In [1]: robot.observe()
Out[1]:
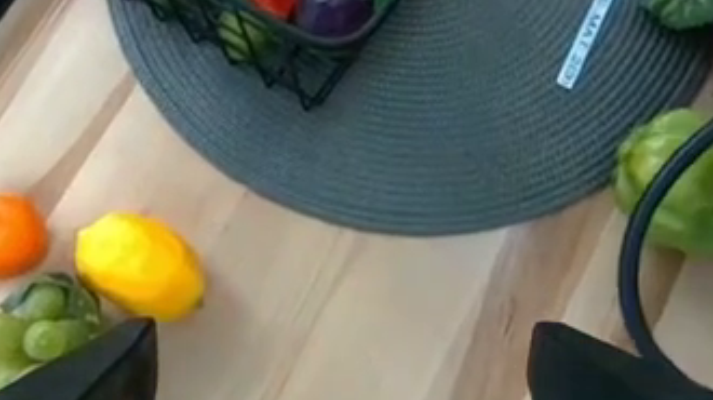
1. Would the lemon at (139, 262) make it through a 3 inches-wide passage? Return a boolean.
True
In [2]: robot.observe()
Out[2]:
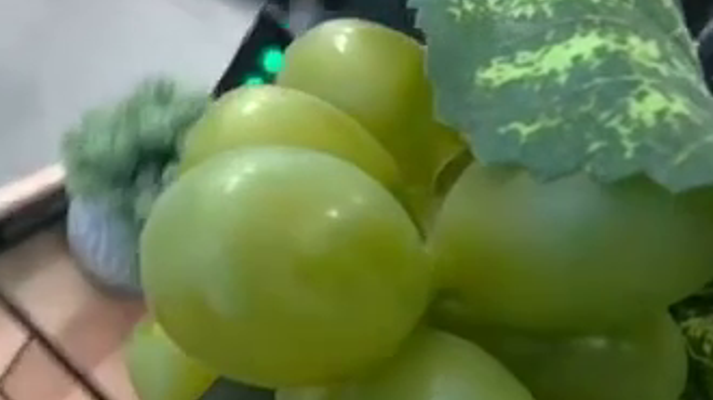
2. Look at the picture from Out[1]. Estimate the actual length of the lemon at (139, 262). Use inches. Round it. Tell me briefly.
Tip to tip, the lemon at (139, 262) measures about 3 inches.
